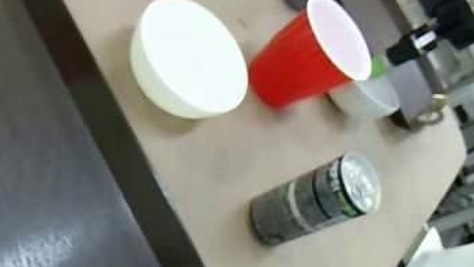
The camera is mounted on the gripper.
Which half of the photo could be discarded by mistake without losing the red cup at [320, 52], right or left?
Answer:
left
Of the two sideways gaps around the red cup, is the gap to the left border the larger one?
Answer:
yes
